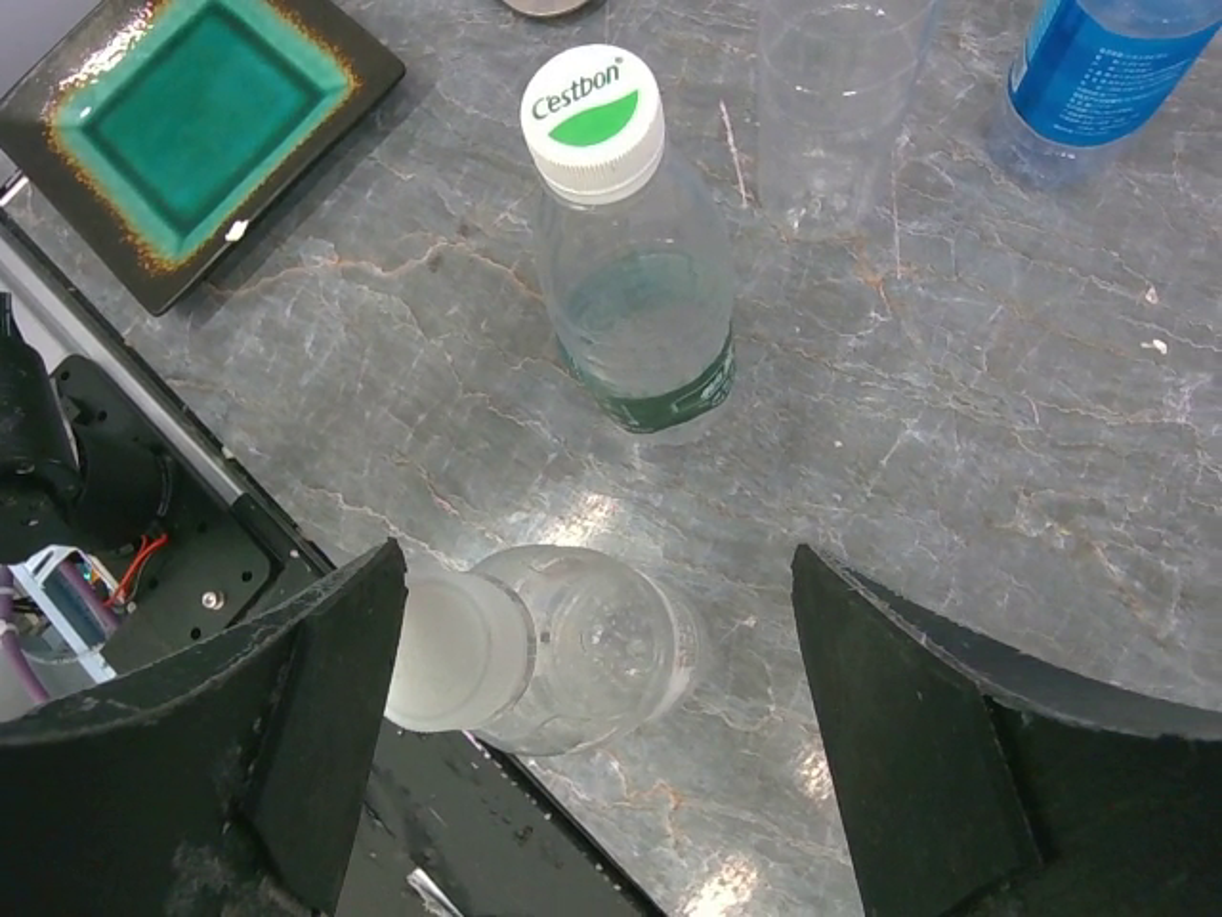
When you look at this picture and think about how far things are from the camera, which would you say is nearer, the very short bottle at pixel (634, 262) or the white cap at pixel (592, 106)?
The white cap.

